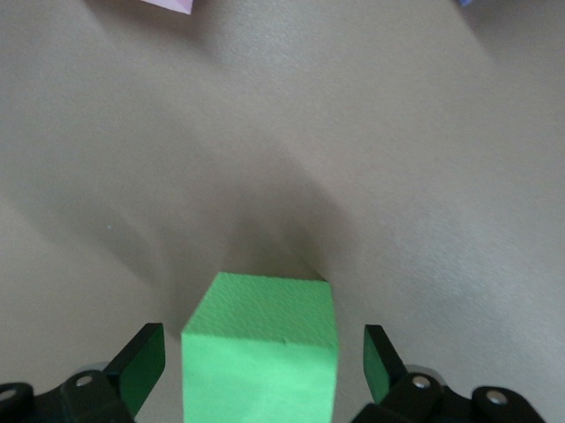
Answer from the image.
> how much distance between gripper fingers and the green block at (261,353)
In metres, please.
0.036 m.
